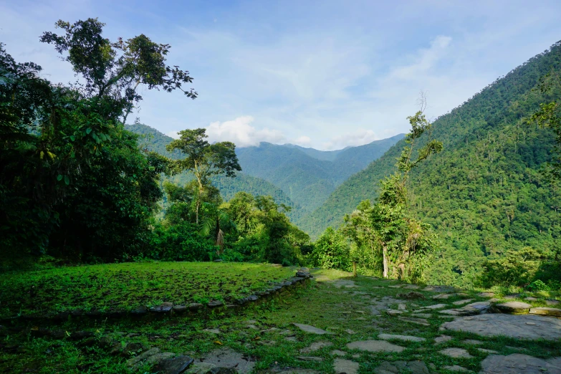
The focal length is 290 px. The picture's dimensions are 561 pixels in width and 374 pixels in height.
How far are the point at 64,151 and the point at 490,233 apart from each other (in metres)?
68.1

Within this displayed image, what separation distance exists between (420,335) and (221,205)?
29281 mm

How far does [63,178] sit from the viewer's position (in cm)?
436

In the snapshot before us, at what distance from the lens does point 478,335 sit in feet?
11.9

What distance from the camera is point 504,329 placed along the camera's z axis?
3729 mm

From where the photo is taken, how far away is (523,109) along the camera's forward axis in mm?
78000

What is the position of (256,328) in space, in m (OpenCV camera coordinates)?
(-0.34, 1.96, 3.99)

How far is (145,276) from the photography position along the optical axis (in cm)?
615

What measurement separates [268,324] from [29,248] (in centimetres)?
648

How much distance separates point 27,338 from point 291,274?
6070 mm

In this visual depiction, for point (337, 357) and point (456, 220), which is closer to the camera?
point (337, 357)

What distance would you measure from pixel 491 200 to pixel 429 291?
228ft

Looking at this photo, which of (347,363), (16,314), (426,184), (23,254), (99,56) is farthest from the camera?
(426,184)

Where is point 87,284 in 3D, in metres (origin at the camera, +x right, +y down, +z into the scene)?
(-3.36, 1.69, 5.00)

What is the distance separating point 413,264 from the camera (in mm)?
13258

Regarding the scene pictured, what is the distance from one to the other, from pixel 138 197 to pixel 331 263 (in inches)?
391

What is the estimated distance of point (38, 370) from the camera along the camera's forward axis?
2.41 metres

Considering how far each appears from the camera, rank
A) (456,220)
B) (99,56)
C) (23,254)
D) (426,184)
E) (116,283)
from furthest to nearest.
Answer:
(426,184), (456,220), (99,56), (23,254), (116,283)

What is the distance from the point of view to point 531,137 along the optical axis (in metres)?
68.9

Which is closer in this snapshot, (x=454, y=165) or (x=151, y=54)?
(x=151, y=54)

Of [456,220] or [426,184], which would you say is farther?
[426,184]

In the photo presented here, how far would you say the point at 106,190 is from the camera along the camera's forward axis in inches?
345

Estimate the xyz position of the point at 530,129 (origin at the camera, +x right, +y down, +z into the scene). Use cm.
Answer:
(6240, -1439, 7181)
